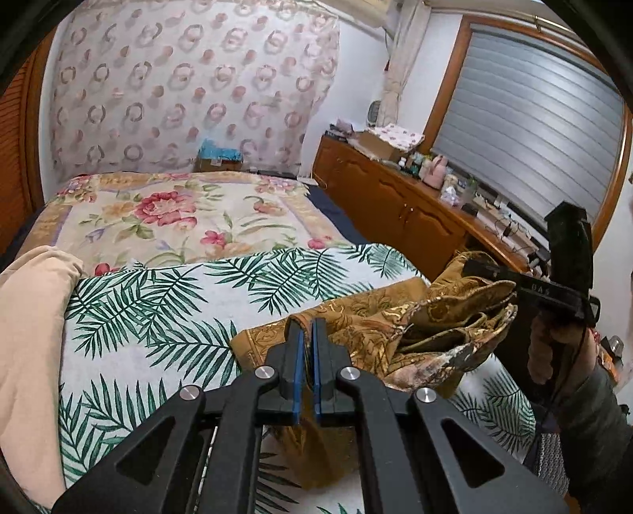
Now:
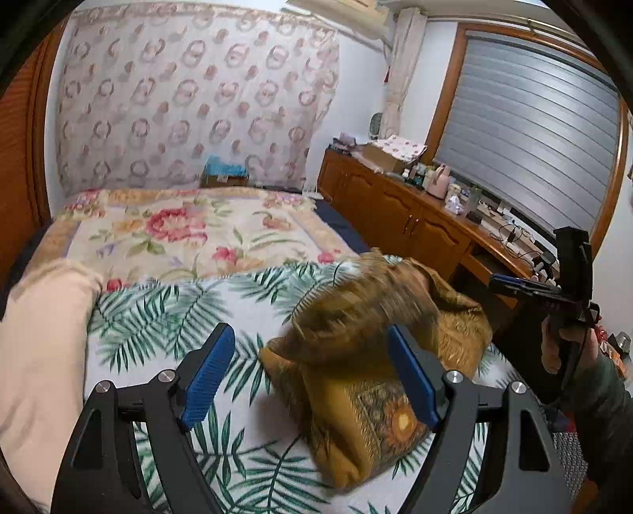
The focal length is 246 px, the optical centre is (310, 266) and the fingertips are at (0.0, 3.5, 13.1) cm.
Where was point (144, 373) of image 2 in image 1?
[116, 360]
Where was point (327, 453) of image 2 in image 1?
[298, 450]
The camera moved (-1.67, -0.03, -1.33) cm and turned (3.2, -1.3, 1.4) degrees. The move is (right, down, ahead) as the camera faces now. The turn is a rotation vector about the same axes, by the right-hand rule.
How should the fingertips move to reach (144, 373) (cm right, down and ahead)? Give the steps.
Match in image 1: (116, 360)
Lens distortion: too large to triangulate
Depth by eye ≈ 16.5 cm
Right of the camera ≈ -14.8 cm
Down from the camera ≈ 9.5 cm
From the fingertips = (right, down, depth) − fingertips = (-14.8, 9.5, 16.5) − (0.0, 3.5, 13.1) = (-14.8, 6.0, 3.4) cm
Between the fingers? no
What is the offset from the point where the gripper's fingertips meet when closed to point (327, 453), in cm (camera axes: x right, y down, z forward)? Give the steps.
Match in image 1: (298, 450)
Lens distortion: too large to triangulate
Depth by eye ≈ 15.0 cm
Right of the camera ≈ 1.3 cm
Down from the camera ≈ 14.6 cm
From the fingertips = (right, down, depth) − fingertips = (1.3, 14.6, 15.0) − (0.0, 3.5, 13.1) = (1.3, 11.1, 1.9) cm
Between the fingers? no
